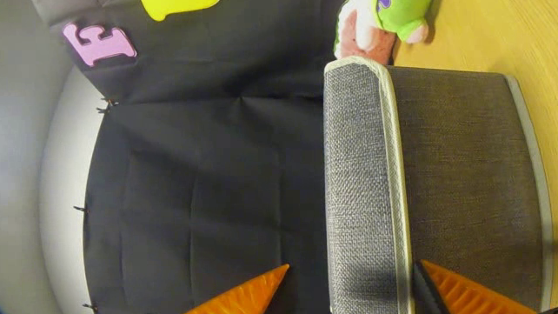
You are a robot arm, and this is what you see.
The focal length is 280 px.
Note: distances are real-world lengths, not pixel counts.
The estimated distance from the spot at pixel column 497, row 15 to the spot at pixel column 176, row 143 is 120.6 cm.
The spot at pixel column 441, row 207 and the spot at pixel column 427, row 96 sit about 9.2 cm from each other.
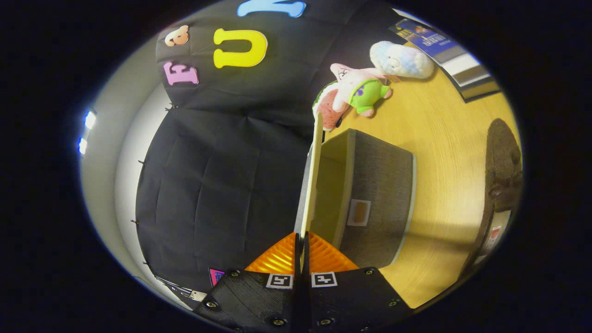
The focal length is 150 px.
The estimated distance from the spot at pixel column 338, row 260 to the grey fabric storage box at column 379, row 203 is 13.4 cm.
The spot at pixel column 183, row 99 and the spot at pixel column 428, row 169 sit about 156.4 cm from each other.
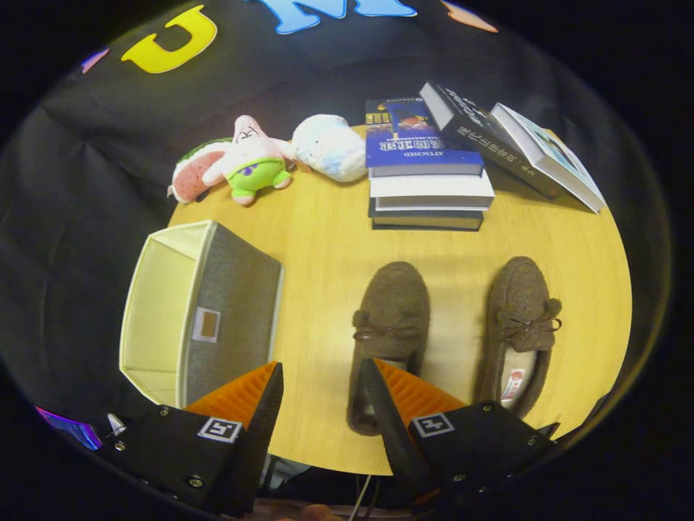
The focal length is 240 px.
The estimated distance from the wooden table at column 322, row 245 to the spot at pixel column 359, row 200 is 11.3 cm.
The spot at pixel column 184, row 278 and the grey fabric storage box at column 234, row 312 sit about 19.9 cm from each other.
